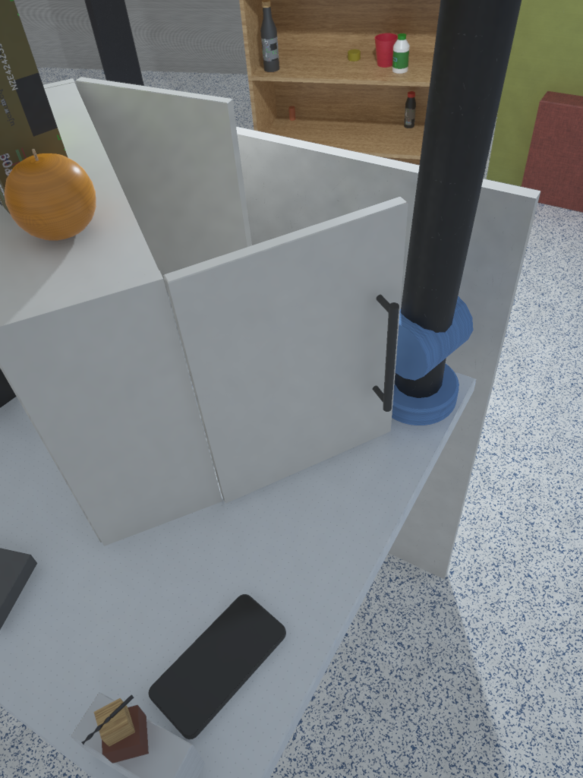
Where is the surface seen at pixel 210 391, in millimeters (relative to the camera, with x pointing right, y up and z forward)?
(-87, -3, 679)

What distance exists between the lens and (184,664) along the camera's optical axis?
2.252ft

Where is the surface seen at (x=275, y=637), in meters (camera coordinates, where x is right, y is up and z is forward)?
(-0.017, -0.274, 0.700)

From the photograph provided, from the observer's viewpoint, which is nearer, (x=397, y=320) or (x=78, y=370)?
(x=78, y=370)

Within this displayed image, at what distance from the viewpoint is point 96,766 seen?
2.075ft

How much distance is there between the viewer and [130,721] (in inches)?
21.93

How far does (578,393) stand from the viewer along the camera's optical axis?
77.03 inches

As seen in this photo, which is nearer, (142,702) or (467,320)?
(142,702)

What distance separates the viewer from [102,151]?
74.5 cm

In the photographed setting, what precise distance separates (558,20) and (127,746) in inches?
103.74

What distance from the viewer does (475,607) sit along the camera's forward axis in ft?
5.002

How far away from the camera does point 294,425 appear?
0.784 metres

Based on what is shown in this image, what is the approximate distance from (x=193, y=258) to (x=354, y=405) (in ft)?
1.358

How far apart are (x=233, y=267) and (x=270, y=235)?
0.529 metres

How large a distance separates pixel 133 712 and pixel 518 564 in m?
1.256

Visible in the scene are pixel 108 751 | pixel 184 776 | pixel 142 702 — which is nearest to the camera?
pixel 108 751

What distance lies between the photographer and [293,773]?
1.313 m
